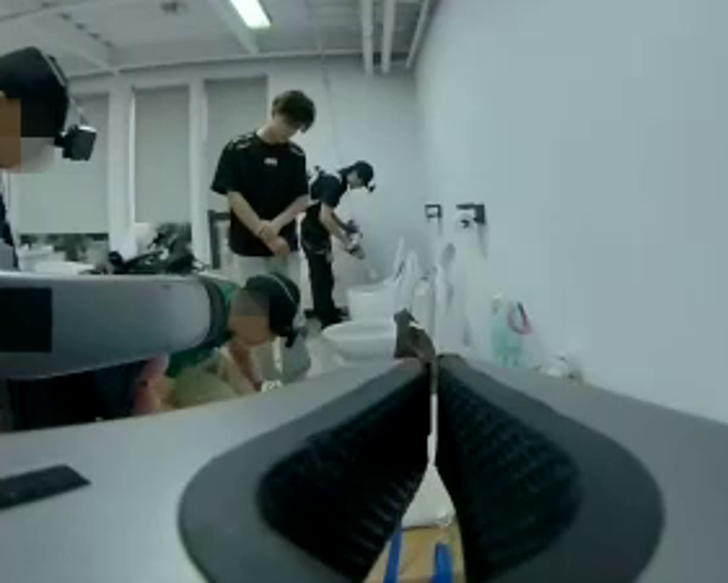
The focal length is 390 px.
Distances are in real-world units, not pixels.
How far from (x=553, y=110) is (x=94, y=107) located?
4.940 meters

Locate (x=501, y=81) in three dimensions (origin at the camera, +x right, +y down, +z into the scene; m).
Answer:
(0.514, -0.775, 1.279)

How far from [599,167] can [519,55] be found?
59.4 cm

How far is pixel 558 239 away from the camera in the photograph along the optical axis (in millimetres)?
1056

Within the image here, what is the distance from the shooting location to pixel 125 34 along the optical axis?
3.135 meters

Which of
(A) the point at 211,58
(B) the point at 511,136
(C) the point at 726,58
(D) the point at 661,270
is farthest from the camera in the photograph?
(A) the point at 211,58

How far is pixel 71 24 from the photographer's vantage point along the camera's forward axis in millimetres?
2776

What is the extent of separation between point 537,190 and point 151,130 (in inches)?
168.34

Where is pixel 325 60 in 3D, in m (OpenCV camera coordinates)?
(-0.477, -2.343, 3.645)

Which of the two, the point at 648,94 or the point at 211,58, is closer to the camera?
the point at 648,94

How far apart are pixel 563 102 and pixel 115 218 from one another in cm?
467.4

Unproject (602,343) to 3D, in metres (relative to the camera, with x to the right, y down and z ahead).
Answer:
(0.567, 0.156, 0.889)

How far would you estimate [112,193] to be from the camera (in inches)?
160.78

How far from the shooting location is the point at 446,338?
4.782ft

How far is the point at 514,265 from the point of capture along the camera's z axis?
1.461 meters

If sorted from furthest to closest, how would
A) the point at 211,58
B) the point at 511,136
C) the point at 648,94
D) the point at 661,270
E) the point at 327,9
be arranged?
the point at 211,58 → the point at 327,9 → the point at 511,136 → the point at 661,270 → the point at 648,94

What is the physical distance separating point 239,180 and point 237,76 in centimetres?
243.0

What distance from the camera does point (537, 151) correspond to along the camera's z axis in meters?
1.083

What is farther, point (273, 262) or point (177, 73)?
point (177, 73)

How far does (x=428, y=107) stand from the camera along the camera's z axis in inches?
112.77

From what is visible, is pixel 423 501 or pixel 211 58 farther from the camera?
pixel 211 58

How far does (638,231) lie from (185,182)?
4307mm

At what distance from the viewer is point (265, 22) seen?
8.679ft
